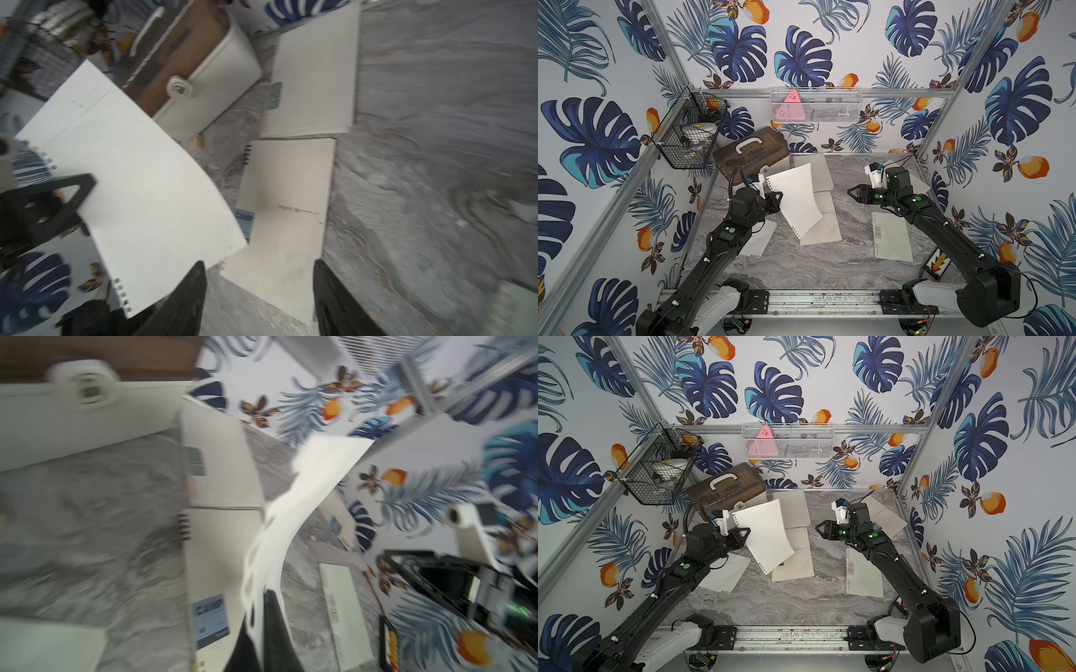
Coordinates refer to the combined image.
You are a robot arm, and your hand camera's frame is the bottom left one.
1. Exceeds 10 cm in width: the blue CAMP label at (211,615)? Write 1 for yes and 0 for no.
0
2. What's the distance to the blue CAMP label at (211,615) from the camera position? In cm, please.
29.3 cm
